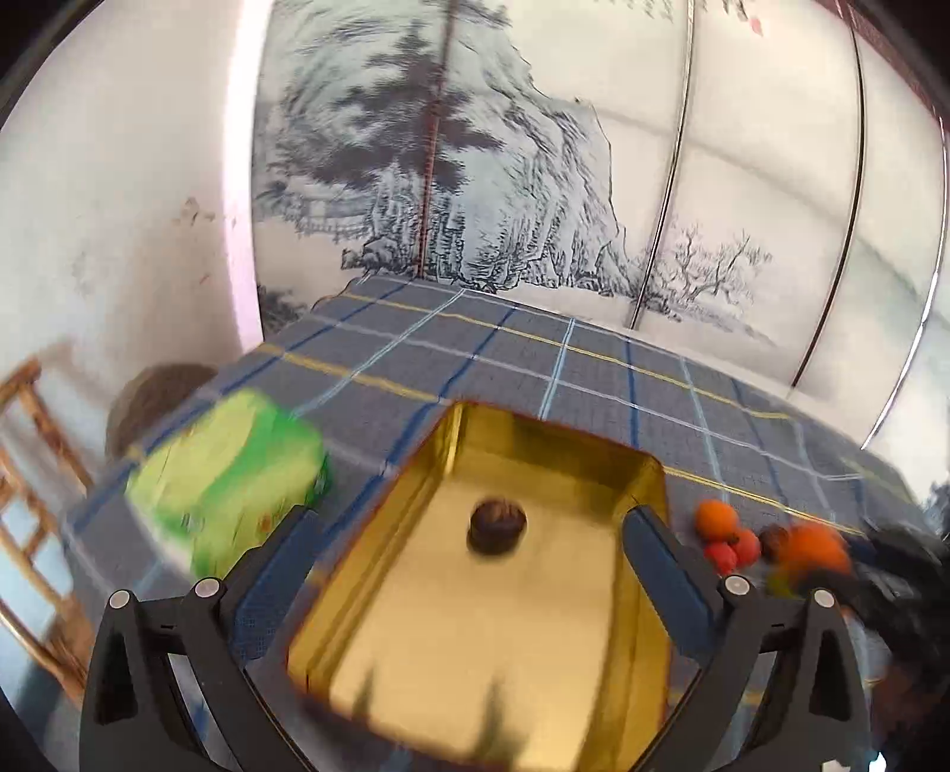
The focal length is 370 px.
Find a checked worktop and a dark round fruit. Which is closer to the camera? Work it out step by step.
Checked worktop: at (592, 369), depth: about 47.8 cm
Dark round fruit: at (497, 526), depth: about 23.1 cm
Depths: 23.1 < 47.8
Answer: dark round fruit
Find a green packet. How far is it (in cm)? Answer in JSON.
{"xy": [219, 475], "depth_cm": 17.8}
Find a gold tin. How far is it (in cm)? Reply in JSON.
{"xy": [553, 456], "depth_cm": 29.7}
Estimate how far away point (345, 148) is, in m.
0.625
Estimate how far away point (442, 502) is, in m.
0.267
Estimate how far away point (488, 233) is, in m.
0.709
